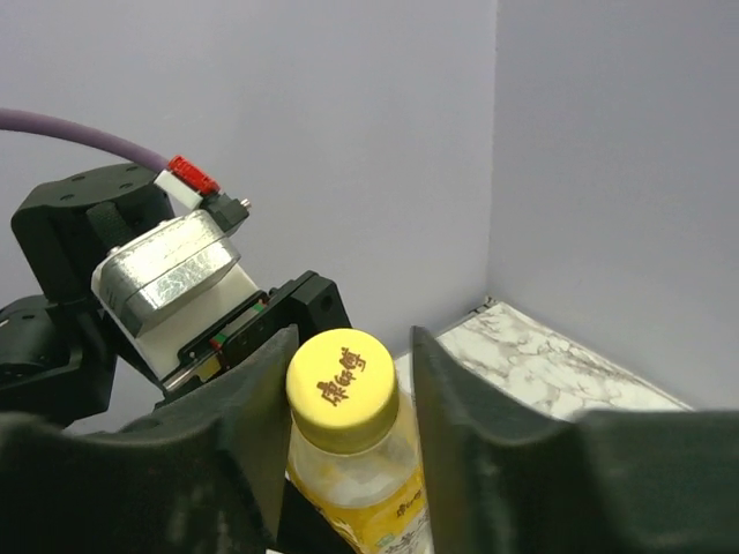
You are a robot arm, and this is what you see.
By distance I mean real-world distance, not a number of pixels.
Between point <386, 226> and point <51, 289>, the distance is 60.1 cm.
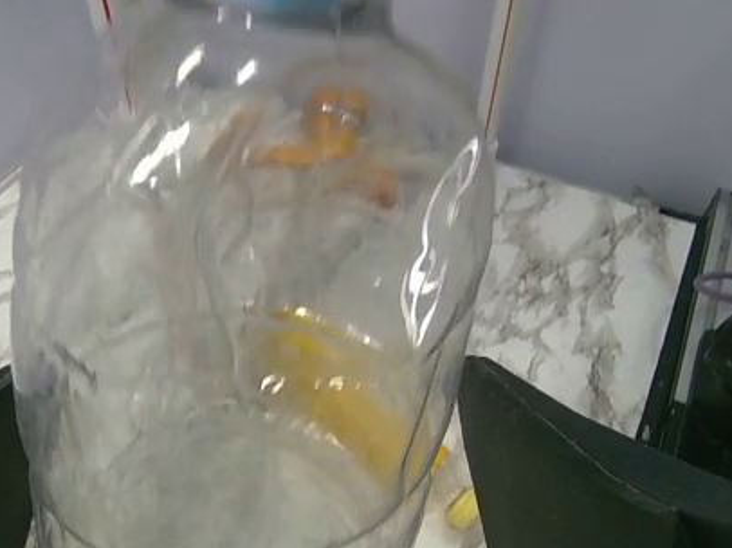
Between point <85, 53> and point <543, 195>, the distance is 58.9 cm.
